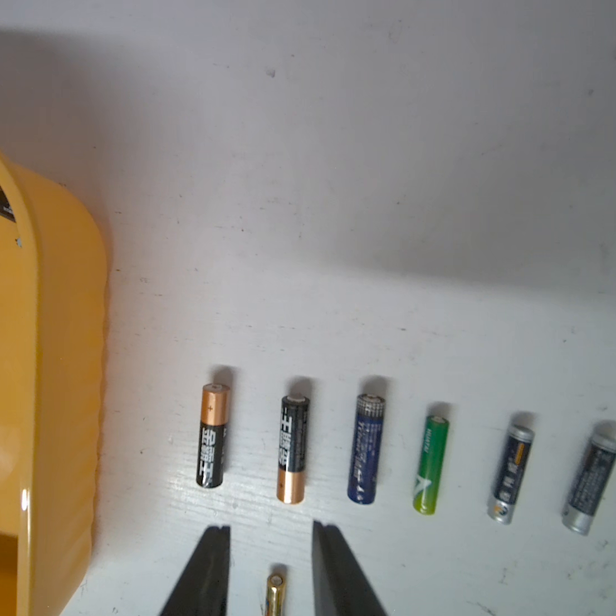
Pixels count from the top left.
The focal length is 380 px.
end effector tip to the blue battery at (x=371, y=405) distance: 9.2 centimeters
the grey battery at (x=601, y=451) separation from fingertips: 16.0 centimeters
